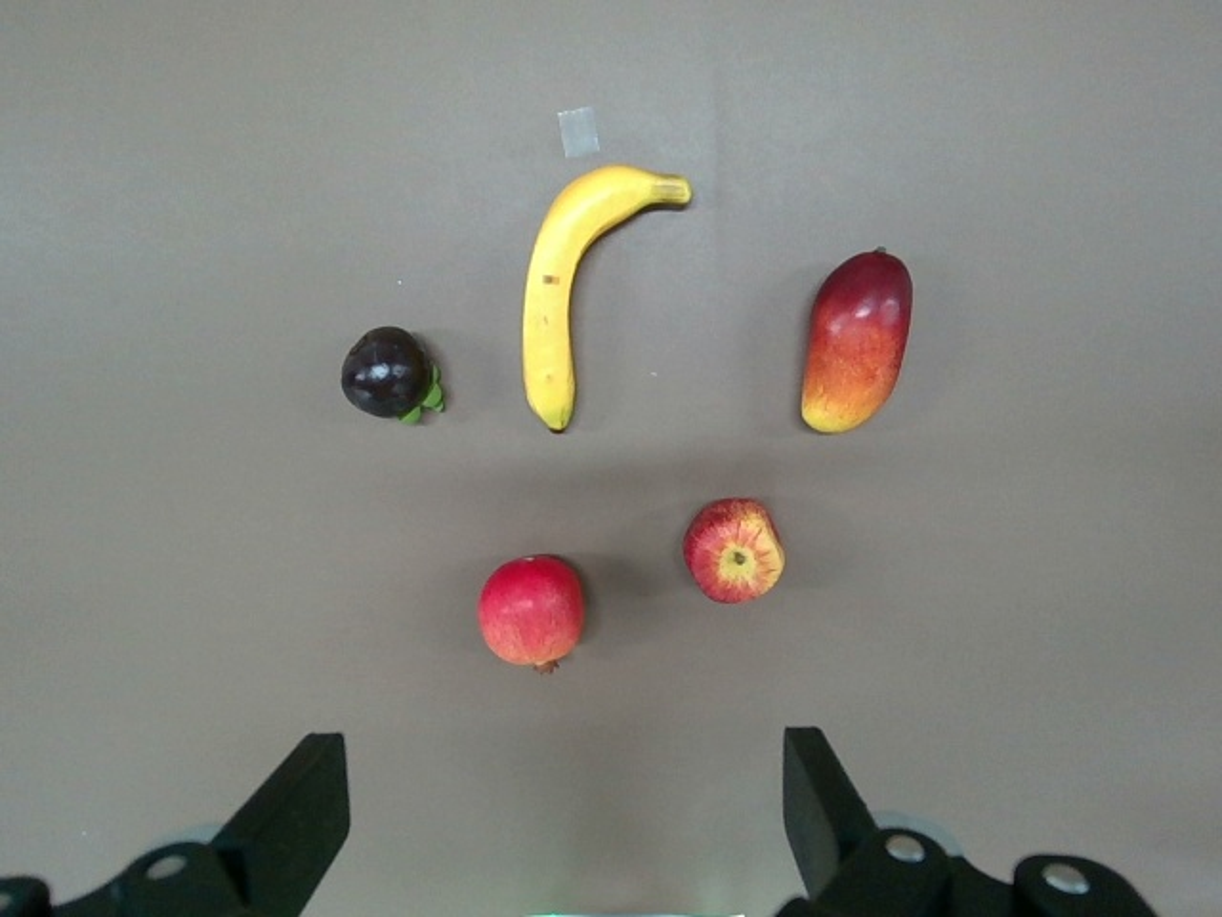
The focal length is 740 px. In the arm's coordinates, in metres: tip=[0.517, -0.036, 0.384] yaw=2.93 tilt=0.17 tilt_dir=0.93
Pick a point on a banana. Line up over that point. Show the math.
Banana: at (600, 199)
Going straight down, the gripper lands at: (639, 423)
Offset right in the picture ≈ -0.022 m
Offset up in the picture ≈ 0.154 m
Picture right, in the arm's axes = (cos(yaw), sin(yaw)) = (cos(2.93), sin(2.93)) = (-0.978, 0.210)
Picture up, in the arm's axes = (-sin(yaw), cos(yaw)) = (-0.210, -0.978)
Move = offset right · picture right + offset up · picture up = -0.022 · (-0.978, 0.210) + 0.154 · (-0.210, -0.978) = (-0.011, -0.155) m
Target = tip + move = (0.517, -0.036) + (-0.011, -0.155) = (0.506, -0.191) m
Length of the move = √((-0.011)² + (-0.155)²) = 0.155 m
Already lined up (within 0.02 m)? 0.155 ≥ 0.02, so no
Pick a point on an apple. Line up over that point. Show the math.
Apple: at (732, 545)
Going straight down, the gripper lands at: (639, 423)
Offset right in the picture ≈ 0.062 m
Offset up in the picture ≈ -0.071 m
Picture right, in the arm's axes = (cos(yaw), sin(yaw)) = (cos(2.93), sin(2.93)) = (-0.978, 0.210)
Picture up, in the arm's axes = (-sin(yaw), cos(yaw)) = (-0.210, -0.978)
Move = offset right · picture right + offset up · picture up = 0.062 · (-0.978, 0.210) + (-0.071) · (-0.210, -0.978) = (-0.046, 0.082) m
Target = tip + move = (0.517, -0.036) + (-0.046, 0.082) = (0.471, 0.046) m
Length of the move = √((-0.046)² + 0.082²) = 0.094 m
Already lined up (within 0.02 m)? 0.094 ≥ 0.02, so no
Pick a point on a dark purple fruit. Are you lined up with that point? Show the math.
Dark purple fruit: at (388, 377)
Going straight down, the gripper lands at: (639, 423)
Offset right in the picture ≈ -0.165 m
Offset up in the picture ≈ 0.044 m
Picture right, in the arm's axes = (cos(yaw), sin(yaw)) = (cos(2.93), sin(2.93)) = (-0.978, 0.210)
Picture up, in the arm's axes = (-sin(yaw), cos(yaw)) = (-0.210, -0.978)
Move = offset right · picture right + offset up · picture up = -0.165 · (-0.978, 0.210) + 0.044 · (-0.210, -0.978) = (0.152, -0.078) m
Target = tip + move = (0.517, -0.036) + (0.152, -0.078) = (0.669, -0.114) m
Length of the move = √(0.152² + (-0.078)²) = 0.171 m
Lined up (within 0.02 m)? 0.171 ≥ 0.02, so no
